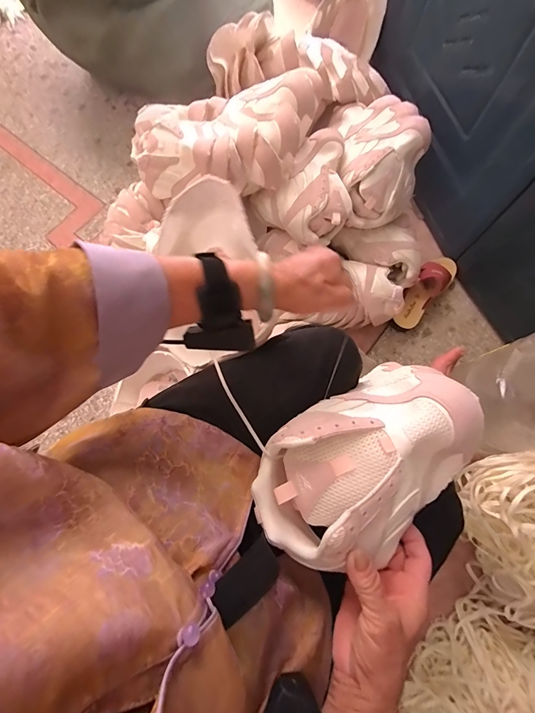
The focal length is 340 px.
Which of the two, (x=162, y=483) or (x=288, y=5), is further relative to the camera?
(x=288, y=5)

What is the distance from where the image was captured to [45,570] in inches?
6.76

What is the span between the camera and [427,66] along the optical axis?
0.745 m

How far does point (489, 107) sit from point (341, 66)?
333mm

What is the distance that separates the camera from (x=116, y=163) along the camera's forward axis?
3.353 ft

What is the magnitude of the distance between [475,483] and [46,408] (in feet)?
2.138

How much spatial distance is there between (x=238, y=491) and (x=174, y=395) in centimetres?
13.1

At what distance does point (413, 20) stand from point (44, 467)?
107.0 cm

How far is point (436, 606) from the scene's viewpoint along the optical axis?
0.708 m

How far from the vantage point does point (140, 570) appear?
0.639 ft

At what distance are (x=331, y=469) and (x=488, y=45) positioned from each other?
795mm

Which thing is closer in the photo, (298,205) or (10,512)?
(10,512)

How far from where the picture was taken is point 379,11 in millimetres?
794

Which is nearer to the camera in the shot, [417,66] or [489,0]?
[489,0]

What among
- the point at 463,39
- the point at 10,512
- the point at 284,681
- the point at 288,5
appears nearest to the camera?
the point at 10,512

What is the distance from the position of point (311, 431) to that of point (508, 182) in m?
0.654

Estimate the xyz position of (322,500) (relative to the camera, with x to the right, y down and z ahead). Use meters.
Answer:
(0.051, 0.134, 0.316)

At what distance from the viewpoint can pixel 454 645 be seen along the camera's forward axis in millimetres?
655

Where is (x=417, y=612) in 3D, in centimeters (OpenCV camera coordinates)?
(12.3, 20.9, 27.5)

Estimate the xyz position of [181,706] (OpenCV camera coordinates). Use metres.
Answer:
(-0.043, 0.176, 0.170)

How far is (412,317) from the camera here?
2.679 ft

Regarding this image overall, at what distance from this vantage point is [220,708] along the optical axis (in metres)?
0.183

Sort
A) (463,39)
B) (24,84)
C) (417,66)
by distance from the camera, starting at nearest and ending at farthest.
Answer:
1. (463,39)
2. (417,66)
3. (24,84)
